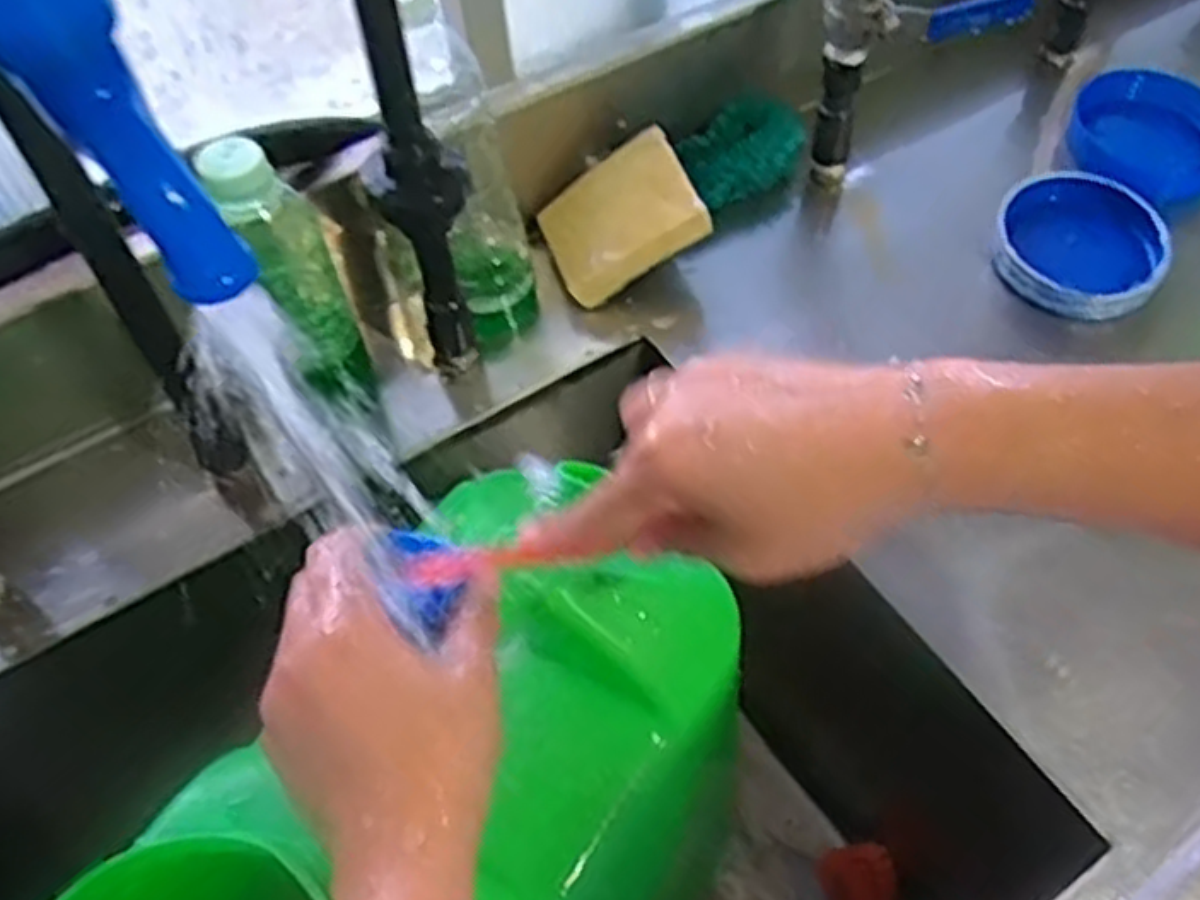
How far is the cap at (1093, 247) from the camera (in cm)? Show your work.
Opposite edges: (992, 252), (1172, 252)
True span ~ 12.6 cm
Span in pixels = 1172 - 992 = 180 px
Focal length ~ 1040 px
Depth = focal length * true span / span in pixels = 1040 * 12.6 / 180 = 72.8 cm
